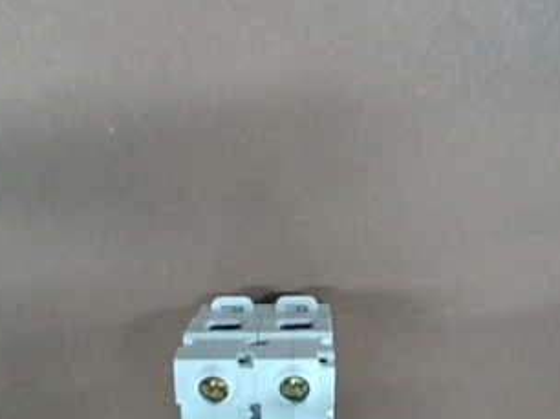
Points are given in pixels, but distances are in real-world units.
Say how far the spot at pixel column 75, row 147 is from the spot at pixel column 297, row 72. 6.3 cm.
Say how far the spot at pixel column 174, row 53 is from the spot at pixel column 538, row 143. 9.8 cm.
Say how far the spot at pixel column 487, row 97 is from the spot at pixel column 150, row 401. 12.8 cm.
